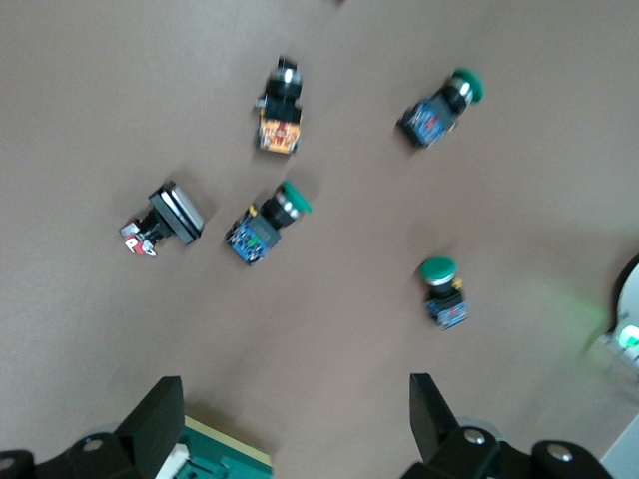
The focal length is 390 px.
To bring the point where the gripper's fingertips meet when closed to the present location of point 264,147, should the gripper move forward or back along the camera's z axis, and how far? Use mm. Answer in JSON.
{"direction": "forward", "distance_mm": 165}

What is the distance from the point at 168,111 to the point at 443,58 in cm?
26.5

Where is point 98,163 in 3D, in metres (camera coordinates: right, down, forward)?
(-0.184, -0.064, 0.316)

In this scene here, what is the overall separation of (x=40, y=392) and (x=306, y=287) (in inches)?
10.39

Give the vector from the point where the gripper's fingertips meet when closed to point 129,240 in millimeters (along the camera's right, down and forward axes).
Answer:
(-151, -60, 159)

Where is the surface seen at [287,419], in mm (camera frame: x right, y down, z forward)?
(-40, 204, 440)

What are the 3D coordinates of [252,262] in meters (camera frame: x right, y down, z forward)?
(-0.063, 0.020, 0.350)

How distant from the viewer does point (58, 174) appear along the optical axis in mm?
310

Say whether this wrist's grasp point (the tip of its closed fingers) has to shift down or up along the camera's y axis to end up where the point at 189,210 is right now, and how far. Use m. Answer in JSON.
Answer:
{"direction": "up", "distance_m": 0.086}

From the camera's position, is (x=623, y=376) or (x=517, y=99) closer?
(x=517, y=99)

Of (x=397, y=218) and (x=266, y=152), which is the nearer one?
(x=266, y=152)

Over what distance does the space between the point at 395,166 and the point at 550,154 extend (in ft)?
0.658

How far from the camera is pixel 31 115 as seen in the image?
0.967 feet

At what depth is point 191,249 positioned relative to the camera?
0.357 metres

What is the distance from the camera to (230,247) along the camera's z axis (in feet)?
1.202

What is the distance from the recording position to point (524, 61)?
405 mm

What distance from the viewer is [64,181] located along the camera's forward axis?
1.025 ft

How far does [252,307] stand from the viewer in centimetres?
39.0

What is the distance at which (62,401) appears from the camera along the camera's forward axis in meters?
0.360

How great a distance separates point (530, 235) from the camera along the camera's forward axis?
18.57 inches

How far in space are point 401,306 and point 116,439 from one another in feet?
1.208

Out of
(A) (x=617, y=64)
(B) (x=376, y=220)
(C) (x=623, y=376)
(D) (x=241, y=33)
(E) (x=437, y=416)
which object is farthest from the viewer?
(C) (x=623, y=376)

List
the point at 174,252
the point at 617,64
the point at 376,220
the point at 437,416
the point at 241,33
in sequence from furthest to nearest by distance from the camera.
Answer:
the point at 617,64
the point at 376,220
the point at 174,252
the point at 241,33
the point at 437,416

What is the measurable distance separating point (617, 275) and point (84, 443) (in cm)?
64.7

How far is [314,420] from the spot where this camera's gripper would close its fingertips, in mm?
326

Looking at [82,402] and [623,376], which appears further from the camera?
[623,376]

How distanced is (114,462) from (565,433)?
71.3 cm
